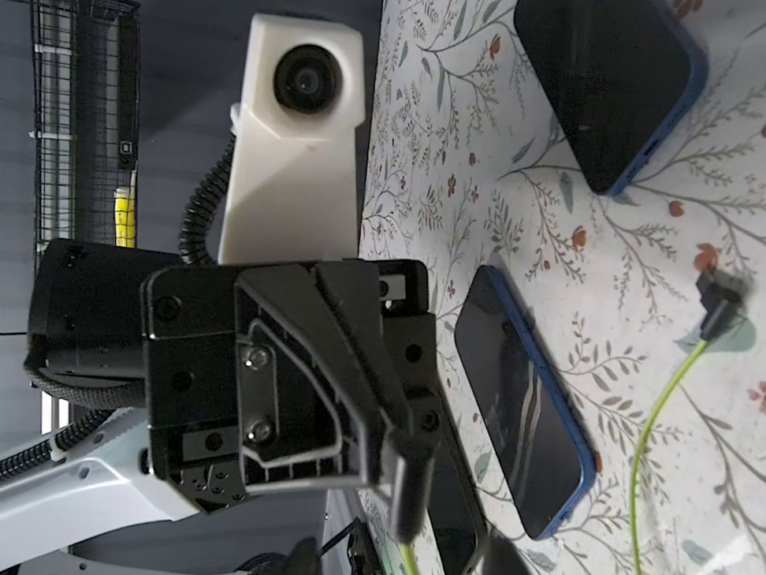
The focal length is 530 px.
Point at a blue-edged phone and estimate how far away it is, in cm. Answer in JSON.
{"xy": [544, 452], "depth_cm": 27.6}
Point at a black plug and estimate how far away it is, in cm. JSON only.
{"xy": [718, 298], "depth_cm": 18.4}
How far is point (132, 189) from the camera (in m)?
0.543
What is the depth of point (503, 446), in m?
0.313
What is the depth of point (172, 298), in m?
0.158
